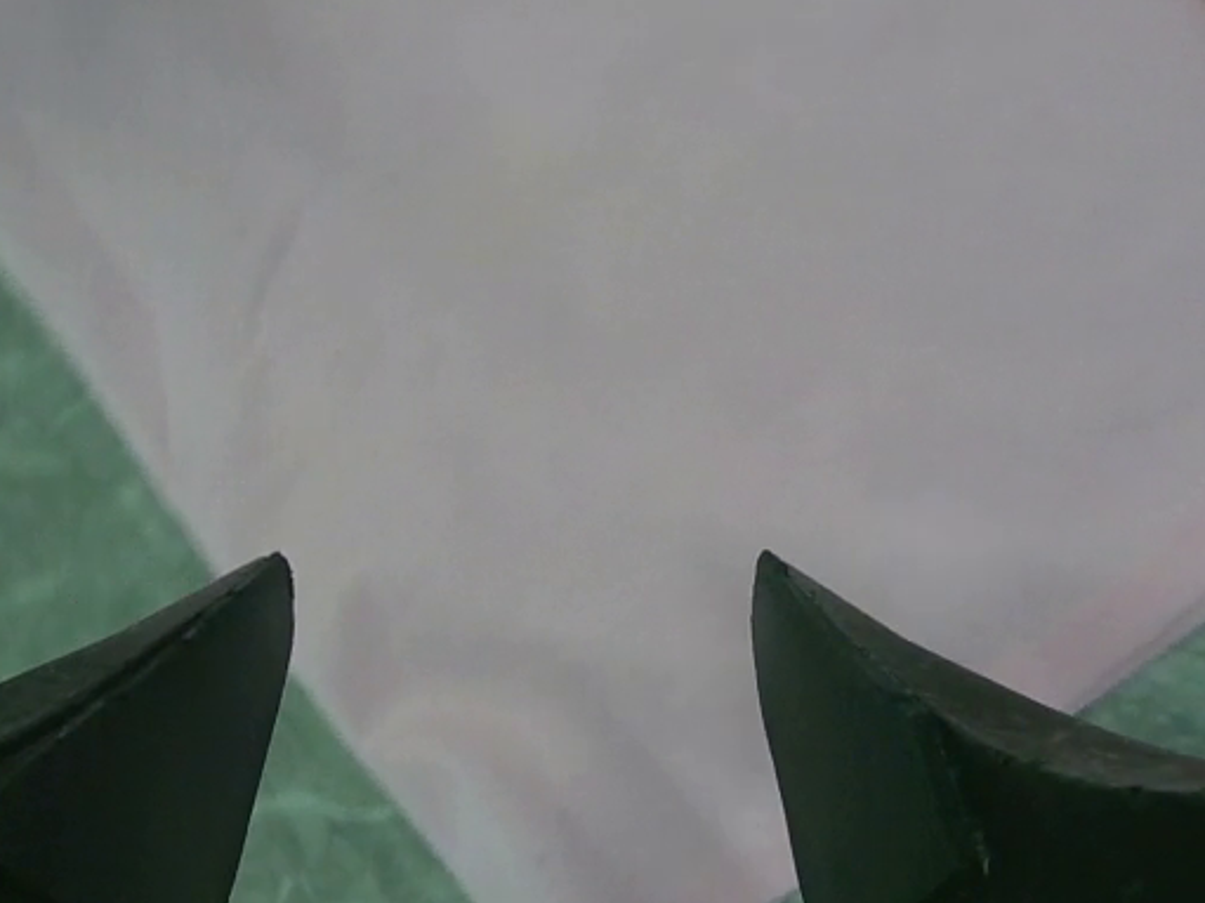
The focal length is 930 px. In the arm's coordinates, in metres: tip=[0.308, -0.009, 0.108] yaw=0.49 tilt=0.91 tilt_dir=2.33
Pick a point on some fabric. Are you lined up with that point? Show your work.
Fabric: at (517, 265)
Where the gripper would land if it went straight down: (652, 534)
Gap right in the picture ≈ -0.037 m
Gap up in the picture ≈ 0.072 m
Picture right, in the arm's axes = (cos(yaw), sin(yaw)) = (cos(0.49), sin(0.49)) = (0.882, 0.471)
Picture up, in the arm's axes = (-sin(yaw), cos(yaw)) = (-0.471, 0.882)
Move = gap right · picture right + gap up · picture up = -0.037 · (0.882, 0.471) + 0.072 · (-0.471, 0.882) = (-0.067, 0.046) m
Target = tip + move = (0.308, -0.009) + (-0.067, 0.046) = (0.241, 0.037) m
Length of the move = √((-0.067)² + 0.046²) = 0.081 m
Lined up (within 0.02 m)? 0.081 ≥ 0.02, so no
